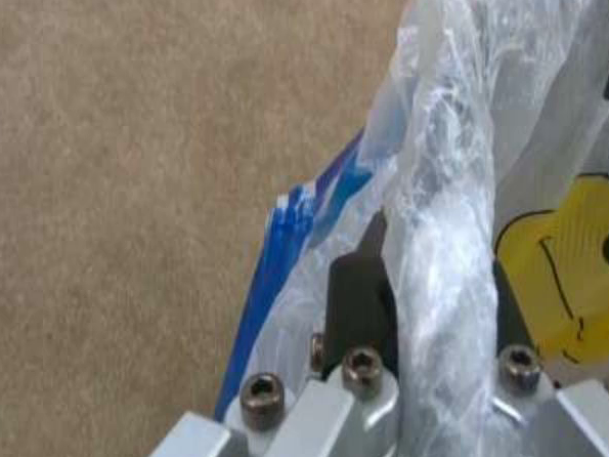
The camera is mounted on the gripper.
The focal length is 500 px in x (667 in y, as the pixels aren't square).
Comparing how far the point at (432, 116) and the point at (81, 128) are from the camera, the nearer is the point at (432, 116).
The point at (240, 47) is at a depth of 609 millimeters.
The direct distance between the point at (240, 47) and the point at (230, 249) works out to 199 millimeters.
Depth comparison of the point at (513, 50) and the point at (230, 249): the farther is the point at (230, 249).
